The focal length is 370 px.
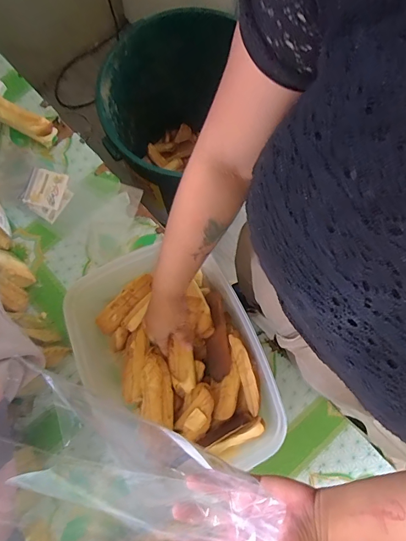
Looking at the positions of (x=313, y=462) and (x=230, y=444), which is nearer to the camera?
(x=230, y=444)

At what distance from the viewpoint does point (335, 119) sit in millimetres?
184

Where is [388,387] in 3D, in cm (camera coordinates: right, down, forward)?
(10.1, 6.4, 20.4)

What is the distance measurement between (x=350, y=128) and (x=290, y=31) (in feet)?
0.272

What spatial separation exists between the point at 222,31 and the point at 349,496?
1093mm

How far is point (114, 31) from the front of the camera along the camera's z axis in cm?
154.8

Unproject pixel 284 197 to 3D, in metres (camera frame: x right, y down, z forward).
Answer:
(0.048, -0.043, 0.221)

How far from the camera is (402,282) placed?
0.178 meters

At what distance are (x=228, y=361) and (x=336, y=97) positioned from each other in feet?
1.518

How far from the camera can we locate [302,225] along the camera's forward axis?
0.690ft

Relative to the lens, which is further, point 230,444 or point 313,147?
point 230,444

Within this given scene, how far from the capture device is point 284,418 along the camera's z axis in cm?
49.6

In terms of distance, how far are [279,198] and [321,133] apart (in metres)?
0.045

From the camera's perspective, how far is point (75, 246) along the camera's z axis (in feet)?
2.219

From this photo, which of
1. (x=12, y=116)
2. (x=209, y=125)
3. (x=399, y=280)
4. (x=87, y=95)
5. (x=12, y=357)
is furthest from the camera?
(x=87, y=95)

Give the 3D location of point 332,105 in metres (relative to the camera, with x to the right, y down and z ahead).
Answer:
(0.064, -0.081, 0.186)

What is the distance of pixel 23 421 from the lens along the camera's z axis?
1.978 feet

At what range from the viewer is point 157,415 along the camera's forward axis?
21.55 inches

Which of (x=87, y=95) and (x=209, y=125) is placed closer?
(x=209, y=125)

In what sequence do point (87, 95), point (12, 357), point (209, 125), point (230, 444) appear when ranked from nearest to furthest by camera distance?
point (209, 125) → point (12, 357) → point (230, 444) → point (87, 95)

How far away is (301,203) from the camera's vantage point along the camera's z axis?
21.0 centimetres

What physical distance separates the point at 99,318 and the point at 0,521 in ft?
0.974

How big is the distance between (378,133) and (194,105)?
1126mm
